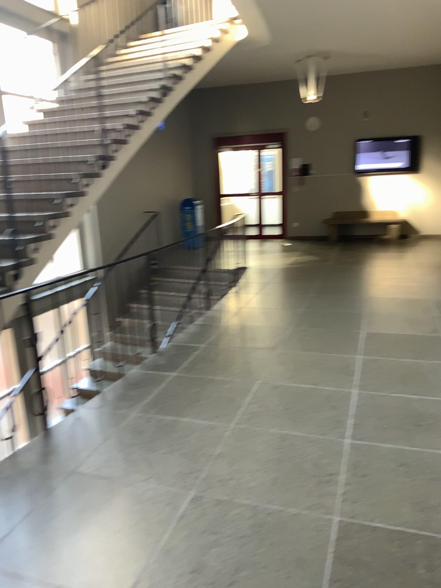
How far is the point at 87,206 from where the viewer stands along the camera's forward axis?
471 cm

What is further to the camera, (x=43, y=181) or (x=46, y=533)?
(x=43, y=181)

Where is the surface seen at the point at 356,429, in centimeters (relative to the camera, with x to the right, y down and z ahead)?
(80, 82, 291)

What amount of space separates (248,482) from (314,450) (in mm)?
468

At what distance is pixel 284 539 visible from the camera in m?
2.07

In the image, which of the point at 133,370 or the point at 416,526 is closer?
the point at 416,526

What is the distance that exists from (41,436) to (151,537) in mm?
1198

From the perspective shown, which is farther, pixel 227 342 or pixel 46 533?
pixel 227 342

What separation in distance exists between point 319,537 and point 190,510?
1.96ft

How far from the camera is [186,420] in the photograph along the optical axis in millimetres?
3123

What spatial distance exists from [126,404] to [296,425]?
1178 mm

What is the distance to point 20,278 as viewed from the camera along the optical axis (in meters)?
3.74

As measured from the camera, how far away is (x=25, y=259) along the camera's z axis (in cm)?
381

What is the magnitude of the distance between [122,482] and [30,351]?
3.36 ft

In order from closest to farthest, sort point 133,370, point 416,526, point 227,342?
point 416,526
point 133,370
point 227,342

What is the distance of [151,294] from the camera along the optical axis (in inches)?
184

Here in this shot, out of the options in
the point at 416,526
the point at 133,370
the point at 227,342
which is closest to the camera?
the point at 416,526

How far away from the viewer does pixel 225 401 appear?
3354 millimetres

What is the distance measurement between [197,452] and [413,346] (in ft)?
7.71

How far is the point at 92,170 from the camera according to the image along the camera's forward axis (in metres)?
4.73

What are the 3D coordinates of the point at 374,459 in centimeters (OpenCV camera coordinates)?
(81, 89, 260)

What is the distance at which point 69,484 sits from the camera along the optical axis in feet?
8.23

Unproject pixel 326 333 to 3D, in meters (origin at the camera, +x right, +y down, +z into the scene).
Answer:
(1.00, 0.39, 4.68)
